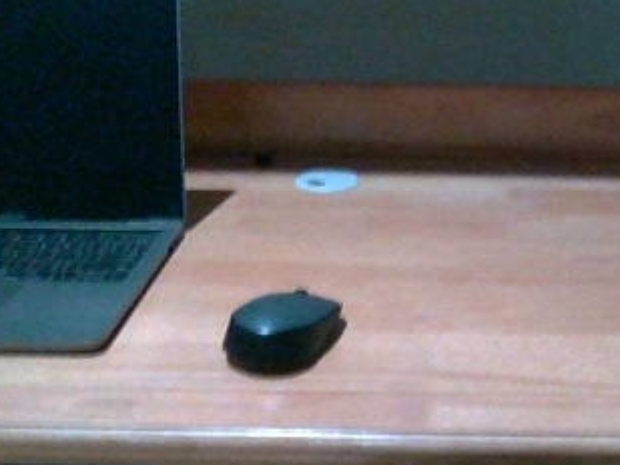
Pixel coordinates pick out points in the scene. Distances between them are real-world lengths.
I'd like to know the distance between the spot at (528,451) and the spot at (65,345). 29.6 cm
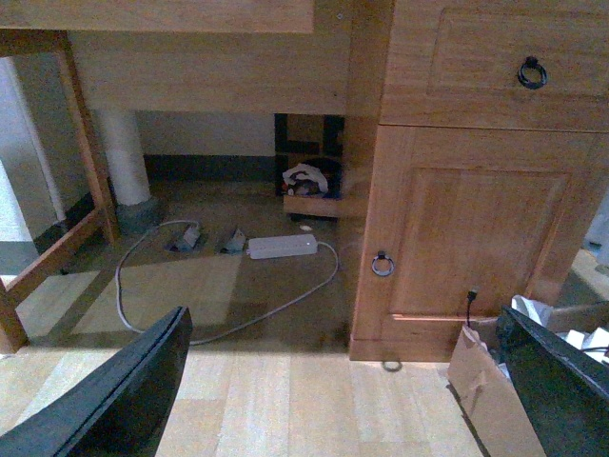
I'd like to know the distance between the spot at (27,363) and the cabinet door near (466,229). 92.6 cm
